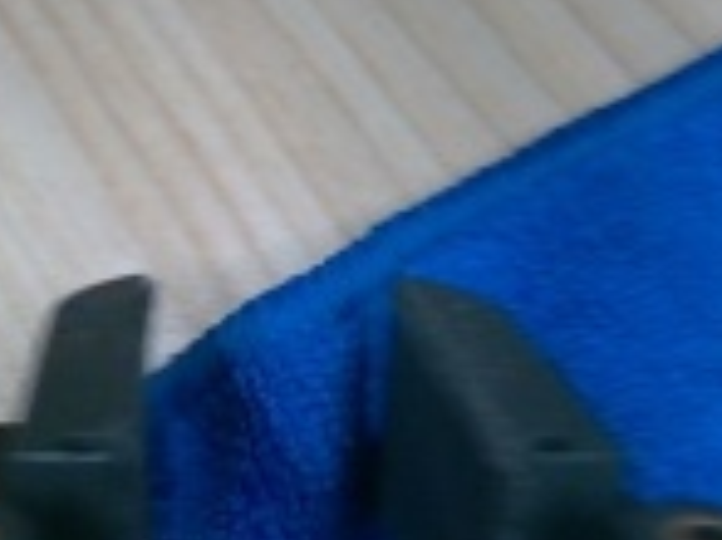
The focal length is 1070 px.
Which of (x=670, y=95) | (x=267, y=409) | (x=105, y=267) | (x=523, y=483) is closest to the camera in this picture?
(x=523, y=483)

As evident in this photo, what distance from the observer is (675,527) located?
72 millimetres

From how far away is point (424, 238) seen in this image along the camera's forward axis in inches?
4.97

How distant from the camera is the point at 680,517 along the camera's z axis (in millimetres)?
73

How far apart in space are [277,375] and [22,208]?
44 millimetres

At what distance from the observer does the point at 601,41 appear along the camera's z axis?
0.145m

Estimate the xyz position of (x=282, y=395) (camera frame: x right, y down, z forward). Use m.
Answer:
(-0.007, 0.011, 0.095)

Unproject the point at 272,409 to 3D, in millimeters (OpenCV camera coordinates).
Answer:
(-8, 12, 94)

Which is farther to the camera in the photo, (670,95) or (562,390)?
(670,95)

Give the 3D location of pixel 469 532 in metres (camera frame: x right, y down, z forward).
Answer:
(0.007, 0.019, 0.077)

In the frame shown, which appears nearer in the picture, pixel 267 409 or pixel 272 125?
pixel 267 409

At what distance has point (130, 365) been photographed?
82 millimetres

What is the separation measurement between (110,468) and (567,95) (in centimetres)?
8.9

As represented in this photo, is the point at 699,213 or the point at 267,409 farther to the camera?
the point at 699,213

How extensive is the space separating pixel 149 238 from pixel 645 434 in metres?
0.057

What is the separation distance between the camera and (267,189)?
0.418 feet

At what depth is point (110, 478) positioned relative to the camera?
70 millimetres

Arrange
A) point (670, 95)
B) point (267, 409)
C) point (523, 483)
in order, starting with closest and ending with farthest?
point (523, 483)
point (267, 409)
point (670, 95)

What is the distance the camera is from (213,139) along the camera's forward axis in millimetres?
129

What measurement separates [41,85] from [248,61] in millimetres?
26

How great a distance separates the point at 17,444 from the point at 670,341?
0.066m

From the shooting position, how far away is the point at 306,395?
95 millimetres

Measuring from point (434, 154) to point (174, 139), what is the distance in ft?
0.104
